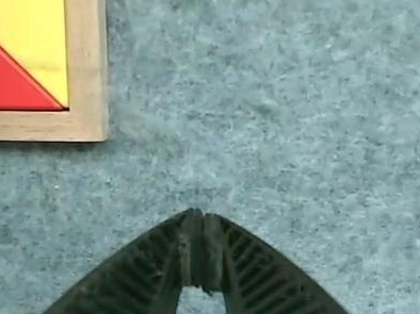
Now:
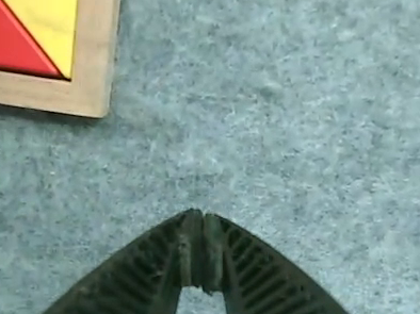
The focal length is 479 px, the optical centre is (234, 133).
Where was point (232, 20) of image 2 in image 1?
[231, 41]
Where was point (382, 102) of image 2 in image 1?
[374, 119]
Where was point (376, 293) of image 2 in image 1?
[370, 304]
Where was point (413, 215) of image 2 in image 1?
[405, 228]
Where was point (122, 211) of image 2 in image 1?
[123, 224]
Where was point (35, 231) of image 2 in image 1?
[39, 243]
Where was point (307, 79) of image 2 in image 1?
[303, 97]
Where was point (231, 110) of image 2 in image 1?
[230, 126]
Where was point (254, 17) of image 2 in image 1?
[252, 38]
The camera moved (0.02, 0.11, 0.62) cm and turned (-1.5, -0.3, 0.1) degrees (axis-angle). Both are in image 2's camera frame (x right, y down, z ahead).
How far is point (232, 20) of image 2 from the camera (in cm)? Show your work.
Match in image 1: (231, 41)
Lens distortion: small
Without the rotation = (231, 41) rotated by (1.5, 0.3, -0.1) degrees = (233, 28)
Parallax in y = 28 - 20 = 8 px, too small to triangulate
Depth: about 15.1 cm
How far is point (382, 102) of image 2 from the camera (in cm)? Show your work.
Match in image 1: (374, 119)
Lens distortion: small
Without the rotation = (374, 119) rotated by (1.5, 0.3, -0.1) degrees = (377, 106)
Parallax in x = 377 - 382 = -5 px, too small to triangulate
Depth: about 15.6 cm
